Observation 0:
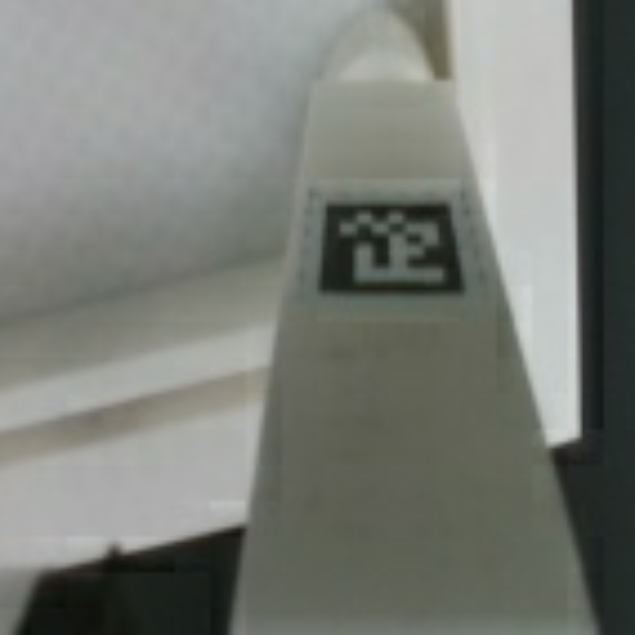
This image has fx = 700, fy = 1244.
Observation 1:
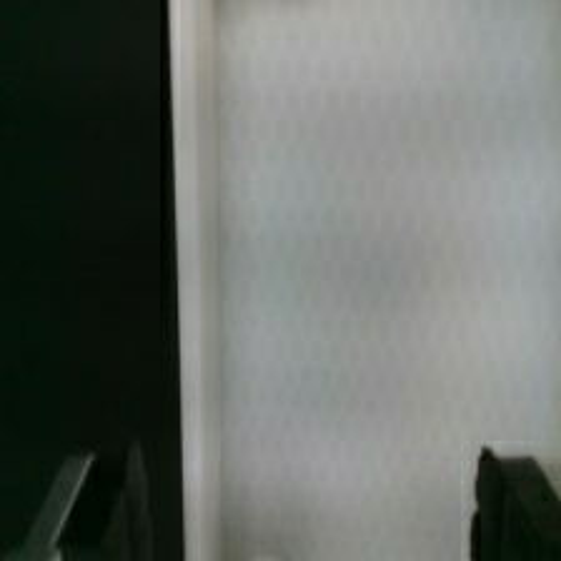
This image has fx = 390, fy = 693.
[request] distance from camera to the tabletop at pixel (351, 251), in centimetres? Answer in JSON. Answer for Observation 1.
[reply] {"estimate_cm": 14.3}
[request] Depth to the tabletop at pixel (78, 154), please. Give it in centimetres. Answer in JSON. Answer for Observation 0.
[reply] {"estimate_cm": 19.9}
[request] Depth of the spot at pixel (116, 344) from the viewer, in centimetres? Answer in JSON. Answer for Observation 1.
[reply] {"estimate_cm": 15.7}
